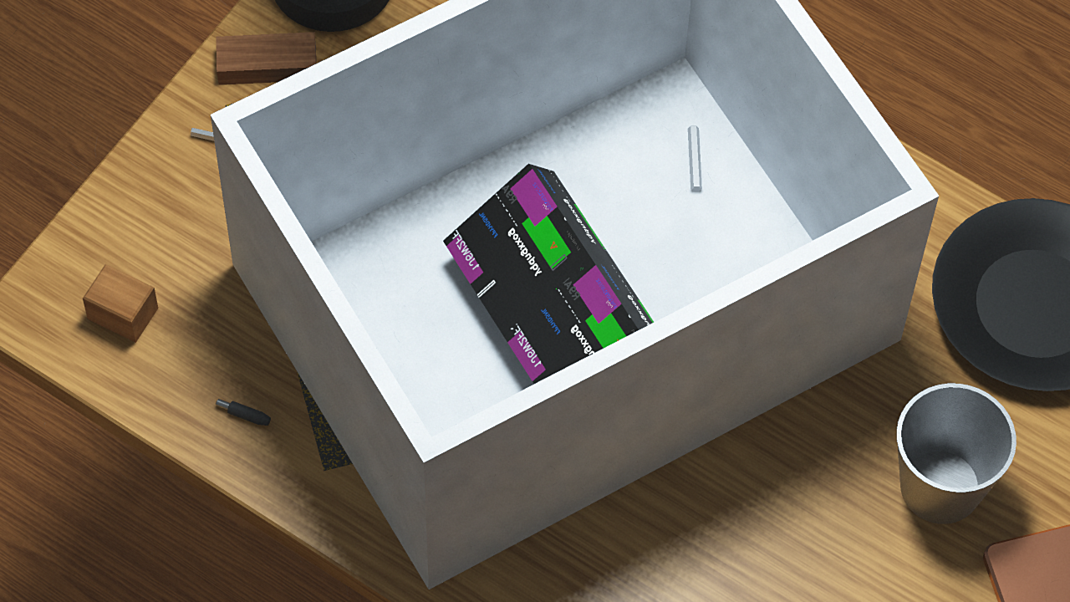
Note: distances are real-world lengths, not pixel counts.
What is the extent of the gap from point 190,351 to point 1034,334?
624 millimetres

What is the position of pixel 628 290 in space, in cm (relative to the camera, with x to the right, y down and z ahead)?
(6.7, -0.8, 229.2)

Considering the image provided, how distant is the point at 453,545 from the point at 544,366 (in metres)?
0.160

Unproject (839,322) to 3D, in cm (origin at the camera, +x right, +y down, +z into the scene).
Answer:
(21.6, 1.5, 224.9)

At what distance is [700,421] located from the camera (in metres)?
2.264

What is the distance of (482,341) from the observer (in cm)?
233.9

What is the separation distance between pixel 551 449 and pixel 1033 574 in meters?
0.368

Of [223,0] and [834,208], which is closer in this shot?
[834,208]

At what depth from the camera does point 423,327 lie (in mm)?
2343

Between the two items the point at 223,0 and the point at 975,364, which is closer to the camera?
the point at 975,364

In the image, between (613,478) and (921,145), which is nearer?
(613,478)

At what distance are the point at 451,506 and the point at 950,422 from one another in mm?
380

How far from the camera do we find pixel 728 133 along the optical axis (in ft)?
7.949

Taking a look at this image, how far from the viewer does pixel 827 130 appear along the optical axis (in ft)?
7.369

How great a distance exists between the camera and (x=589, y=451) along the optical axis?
2.198m

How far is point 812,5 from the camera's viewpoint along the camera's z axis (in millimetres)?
3293

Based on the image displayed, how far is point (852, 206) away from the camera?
2273mm
